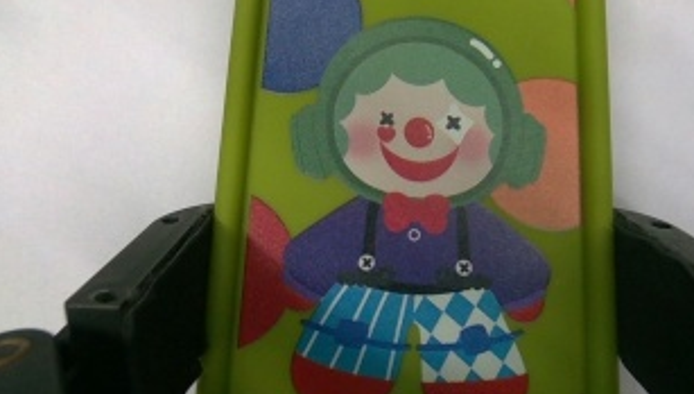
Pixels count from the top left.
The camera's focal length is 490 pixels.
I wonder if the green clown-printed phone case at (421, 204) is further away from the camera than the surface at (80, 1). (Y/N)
N
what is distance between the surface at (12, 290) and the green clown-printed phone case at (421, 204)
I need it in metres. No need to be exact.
Best guess: 0.10 m.
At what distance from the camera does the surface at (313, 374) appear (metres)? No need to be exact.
It's 0.08 m away.
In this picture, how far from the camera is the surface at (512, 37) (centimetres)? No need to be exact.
The surface at (512, 37) sits about 9 cm away.
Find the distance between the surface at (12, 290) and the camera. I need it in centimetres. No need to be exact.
Looks like 12 cm.
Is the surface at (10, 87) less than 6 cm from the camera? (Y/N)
N
